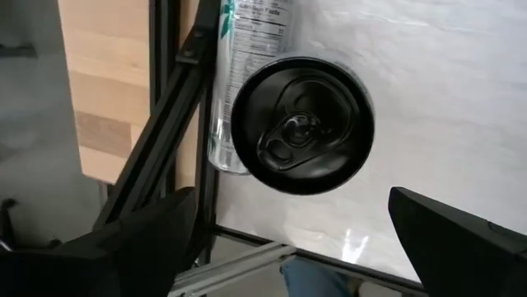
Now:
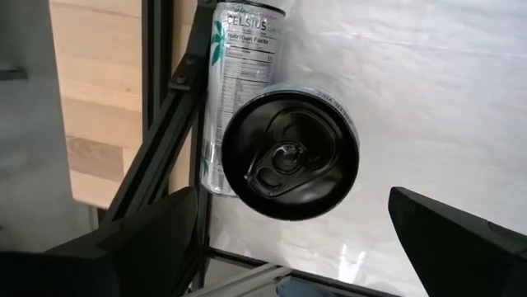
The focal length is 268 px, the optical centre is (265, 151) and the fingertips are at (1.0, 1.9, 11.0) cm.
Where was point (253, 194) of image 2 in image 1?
[262, 167]
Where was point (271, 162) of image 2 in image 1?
[281, 134]
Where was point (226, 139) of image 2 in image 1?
[235, 110]
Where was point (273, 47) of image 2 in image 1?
[285, 19]
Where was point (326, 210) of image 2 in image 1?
[336, 186]
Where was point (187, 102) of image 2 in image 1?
[195, 77]
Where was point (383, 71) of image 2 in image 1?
[396, 47]
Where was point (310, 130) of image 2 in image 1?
[323, 100]
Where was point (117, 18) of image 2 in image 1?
out of view
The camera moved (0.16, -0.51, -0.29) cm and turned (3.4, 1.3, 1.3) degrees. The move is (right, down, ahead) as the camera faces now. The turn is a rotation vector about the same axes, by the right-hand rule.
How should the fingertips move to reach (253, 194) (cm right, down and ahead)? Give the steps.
Same point in image 1: (262, 167)
Lens distortion: small
With the camera's turn undone = (262, 167) rotated by (-3.4, -1.3, -1.3) degrees = (256, 183)
Parallax in y = 183 - 194 = -11 px
Pixels from centre = 183 - 151 = 32 px
Depth = (focal length * move down - pixels from centre * move ahead) / parallax = (268 * (-0.51) - 32 * (-0.29)) / (-11) = (-136.68 - (-9.28)) / (-11) = -127.4 / (-11) = 11.6 cm
Right of the camera = (x - centre x) * depth / focal length = (253 - 265) * 11.6 / 268 = -0.5 cm
Down from the camera = (y - centre y) * depth / focal length = (194 - 151) * 11.6 / 268 = 1.9 cm
Offset = (right, down, depth) - fingertips = (-0.5, 1.9, 11.6) - (1.0, 1.9, 11.0) = (-1.5, 0.0, 0.6) cm
If I closed now, would that point be between the fingertips? maybe
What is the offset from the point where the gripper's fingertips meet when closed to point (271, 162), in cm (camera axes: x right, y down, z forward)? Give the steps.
Same point in image 1: (281, 134)
Lens distortion: small
With the camera's turn undone = (281, 134) rotated by (-3.4, -1.3, -1.3) degrees = (275, 150)
Parallax in y = 150 - 162 = -12 px
Pixels from centre = 150 - 151 = -1 px
Depth = (focal length * move down - pixels from centre * move ahead) / parallax = (268 * (-0.51) - (-1) * (-0.29)) / (-12) = (-136.68 - 0.29) / (-12) = -136.97 / (-12) = 11.4 cm
Right of the camera = (x - centre x) * depth / focal length = (271 - 265) * 11.4 / 268 = 0.3 cm
Down from the camera = (y - centre y) * depth / focal length = (162 - 151) * 11.4 / 268 = 0.5 cm
Offset = (right, down, depth) - fingertips = (0.3, 0.5, 11.4) - (1.0, 1.9, 11.0) = (-0.7, -1.4, 0.4) cm
If I closed now, would that point be between the fingertips? maybe
